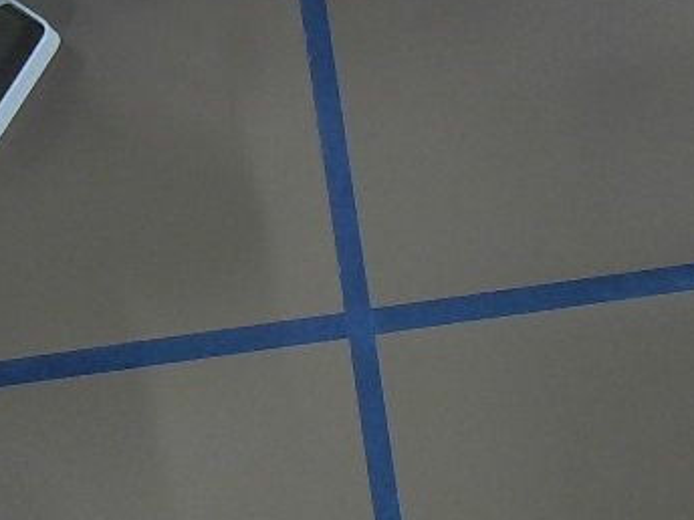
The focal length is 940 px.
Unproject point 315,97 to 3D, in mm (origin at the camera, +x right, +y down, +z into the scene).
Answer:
(-12, -62, 361)

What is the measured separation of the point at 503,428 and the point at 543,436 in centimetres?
1.5

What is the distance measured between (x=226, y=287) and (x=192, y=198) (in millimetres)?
37

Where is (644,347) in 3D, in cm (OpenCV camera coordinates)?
(11.1, 3.3, 35.4)

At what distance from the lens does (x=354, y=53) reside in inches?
14.28

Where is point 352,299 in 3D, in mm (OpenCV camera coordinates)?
(2, 15, 356)

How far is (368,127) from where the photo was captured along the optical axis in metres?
0.361

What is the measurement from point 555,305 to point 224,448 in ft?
0.445

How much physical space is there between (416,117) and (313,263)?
0.222 feet

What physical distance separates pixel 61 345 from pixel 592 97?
22.2 centimetres

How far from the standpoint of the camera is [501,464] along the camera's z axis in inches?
13.82

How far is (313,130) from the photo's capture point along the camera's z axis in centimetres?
36.1

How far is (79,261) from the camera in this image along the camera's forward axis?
0.357 metres

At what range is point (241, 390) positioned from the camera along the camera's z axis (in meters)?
0.353

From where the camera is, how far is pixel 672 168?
0.359 m

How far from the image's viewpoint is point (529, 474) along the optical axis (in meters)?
0.351

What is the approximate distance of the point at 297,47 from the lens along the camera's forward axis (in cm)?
36.3

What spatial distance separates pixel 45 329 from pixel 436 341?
150 millimetres
